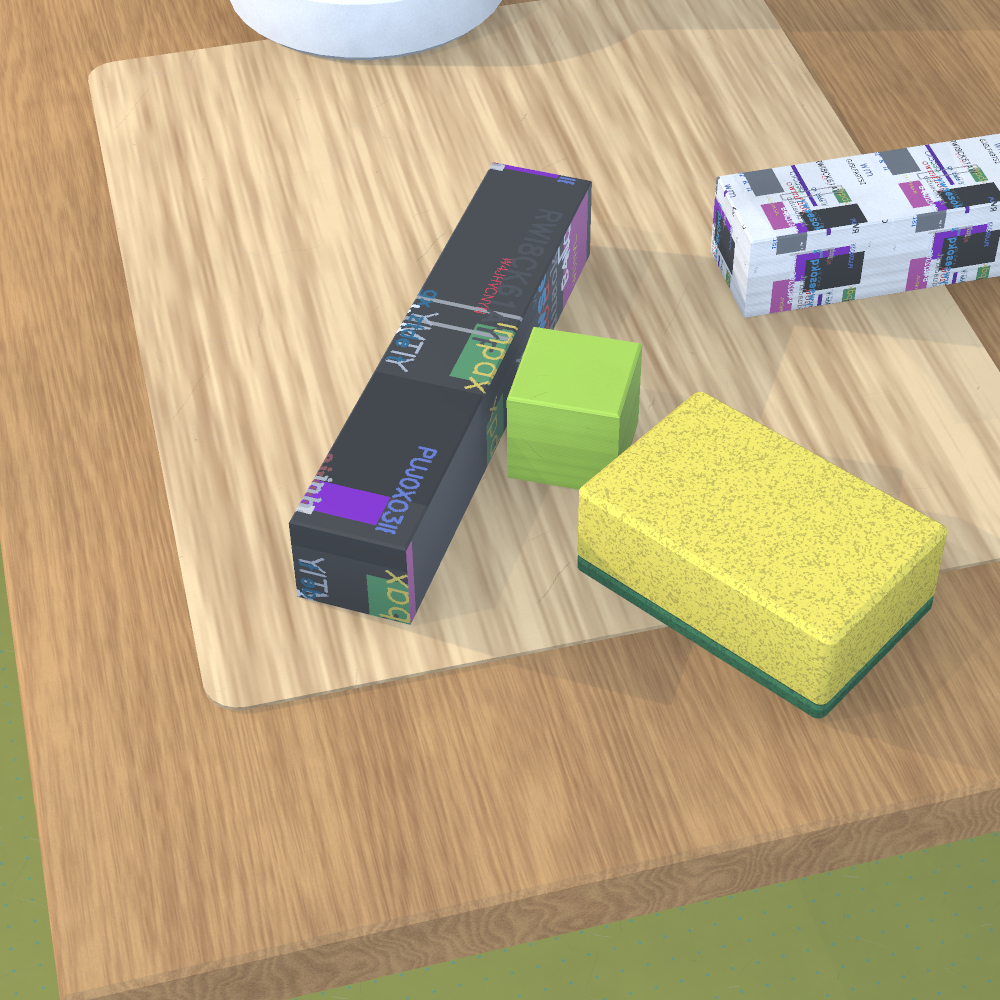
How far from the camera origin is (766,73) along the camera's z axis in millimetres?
908

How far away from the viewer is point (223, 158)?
0.868m

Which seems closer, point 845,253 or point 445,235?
point 845,253

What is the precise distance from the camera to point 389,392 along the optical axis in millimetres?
707

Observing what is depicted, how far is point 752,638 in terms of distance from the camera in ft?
2.131

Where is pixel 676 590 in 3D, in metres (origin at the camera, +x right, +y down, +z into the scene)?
(0.057, 0.029, 0.664)

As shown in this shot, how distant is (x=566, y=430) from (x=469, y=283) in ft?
0.256

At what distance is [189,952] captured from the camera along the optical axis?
1.953ft

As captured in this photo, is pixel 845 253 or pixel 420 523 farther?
pixel 845 253

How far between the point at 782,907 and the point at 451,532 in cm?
79.3

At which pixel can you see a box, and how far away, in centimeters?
(440, 397), 70.5 centimeters

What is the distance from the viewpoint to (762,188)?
78.6cm

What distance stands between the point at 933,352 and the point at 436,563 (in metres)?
0.217

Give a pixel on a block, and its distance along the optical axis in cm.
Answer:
(571, 407), 69.8 cm

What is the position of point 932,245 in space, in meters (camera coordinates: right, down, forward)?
(0.167, -0.098, 0.786)

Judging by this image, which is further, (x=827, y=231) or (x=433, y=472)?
(x=827, y=231)

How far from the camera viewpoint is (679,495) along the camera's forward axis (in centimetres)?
66.8

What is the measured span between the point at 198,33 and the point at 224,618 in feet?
1.190

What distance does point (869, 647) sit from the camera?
25.67 inches
